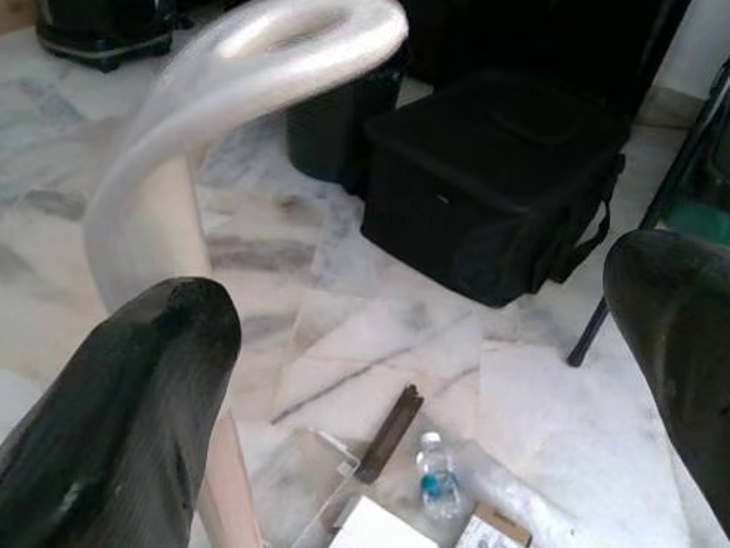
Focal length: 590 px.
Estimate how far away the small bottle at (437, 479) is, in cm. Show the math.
True size: about 12.3 cm
Edge pixels: (425, 432), (447, 519)
Size in pixels = sqrt((447 - 425)^2 + (519 - 432)^2) = 90 px
Depth = focal length * true size / size in pixels = 590 * 12.3 / 90 = 80.6 cm
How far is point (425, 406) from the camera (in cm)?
92.6
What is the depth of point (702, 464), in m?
0.077
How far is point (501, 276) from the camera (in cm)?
103.2
